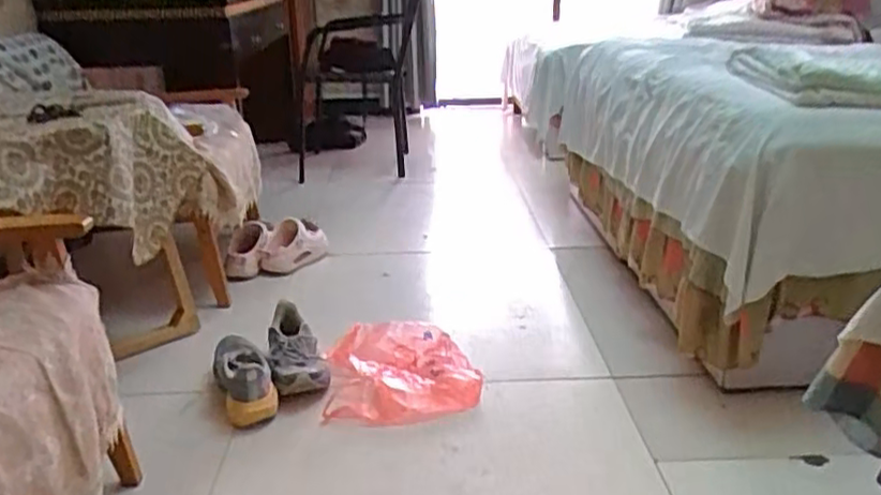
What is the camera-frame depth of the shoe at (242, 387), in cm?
156.9
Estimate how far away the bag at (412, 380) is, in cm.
163.3
